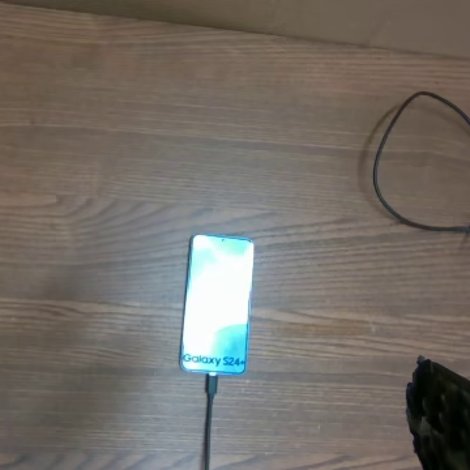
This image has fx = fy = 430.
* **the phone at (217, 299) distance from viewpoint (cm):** 49.5
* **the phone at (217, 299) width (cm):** 7.5
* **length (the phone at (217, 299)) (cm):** 15.6
